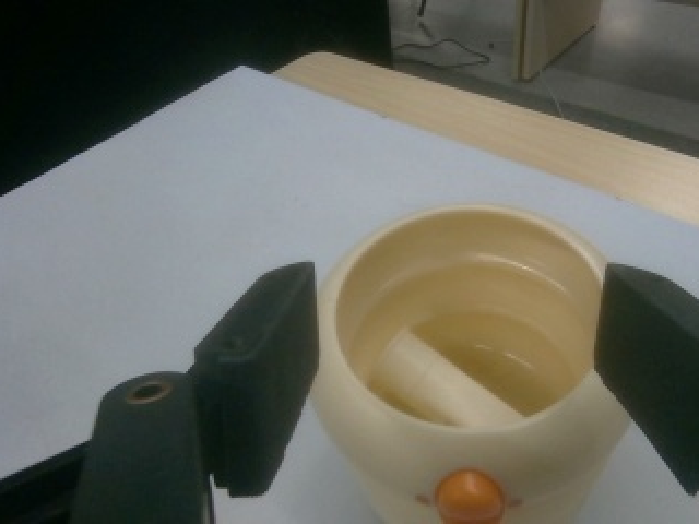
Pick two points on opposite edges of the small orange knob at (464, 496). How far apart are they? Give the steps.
Actual span ≈ 1.6 cm
Opposite edges: (435, 496), (503, 496)
Span in pixels = 503 - 435 = 68 px
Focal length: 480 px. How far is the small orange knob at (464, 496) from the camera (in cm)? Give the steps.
Depth = focal length × actual span / span in pixels = 480 × 1.6 / 68 = 11.3 cm
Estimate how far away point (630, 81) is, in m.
1.65
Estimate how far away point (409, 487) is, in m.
0.12
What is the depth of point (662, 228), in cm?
28.7
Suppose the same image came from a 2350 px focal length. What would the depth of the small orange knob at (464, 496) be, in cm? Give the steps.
Depth = focal length × actual span / span in pixels = 2350 × 1.6 / 68 = 55.3 cm
